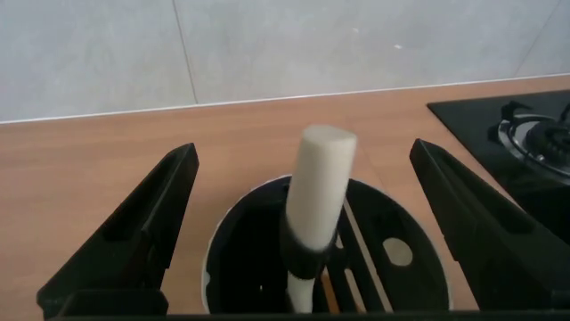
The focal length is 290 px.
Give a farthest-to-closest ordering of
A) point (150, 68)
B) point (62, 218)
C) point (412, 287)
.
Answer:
point (150, 68)
point (62, 218)
point (412, 287)

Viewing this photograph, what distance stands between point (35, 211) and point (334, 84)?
0.621 metres

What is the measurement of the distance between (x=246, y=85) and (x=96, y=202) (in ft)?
1.283

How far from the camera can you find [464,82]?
77.0 cm

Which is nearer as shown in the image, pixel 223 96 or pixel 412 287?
pixel 412 287

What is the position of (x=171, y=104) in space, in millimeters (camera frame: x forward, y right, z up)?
(655, -254, 138)

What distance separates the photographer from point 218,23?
1.856 ft

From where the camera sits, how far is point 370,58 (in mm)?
671

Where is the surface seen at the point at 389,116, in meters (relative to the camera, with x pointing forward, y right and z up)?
(0.639, 0.235, 0.109)

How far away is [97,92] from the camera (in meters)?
0.618

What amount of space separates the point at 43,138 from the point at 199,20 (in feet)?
1.199

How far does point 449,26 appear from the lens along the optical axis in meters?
0.645

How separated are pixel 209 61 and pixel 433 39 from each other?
0.513 metres

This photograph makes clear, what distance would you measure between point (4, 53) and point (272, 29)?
50.9cm

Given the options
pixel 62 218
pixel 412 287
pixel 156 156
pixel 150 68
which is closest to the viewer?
pixel 412 287

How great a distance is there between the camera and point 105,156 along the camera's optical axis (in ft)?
1.646

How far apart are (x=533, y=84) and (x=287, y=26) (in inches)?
24.71

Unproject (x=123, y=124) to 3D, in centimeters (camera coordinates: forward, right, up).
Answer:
(56.9, -31.6, 8.2)

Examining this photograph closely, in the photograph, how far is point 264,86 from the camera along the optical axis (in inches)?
26.71

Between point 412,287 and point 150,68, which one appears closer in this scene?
point 412,287

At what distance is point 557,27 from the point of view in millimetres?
635

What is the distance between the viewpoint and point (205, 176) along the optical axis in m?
0.476

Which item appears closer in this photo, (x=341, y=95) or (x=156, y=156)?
(x=156, y=156)
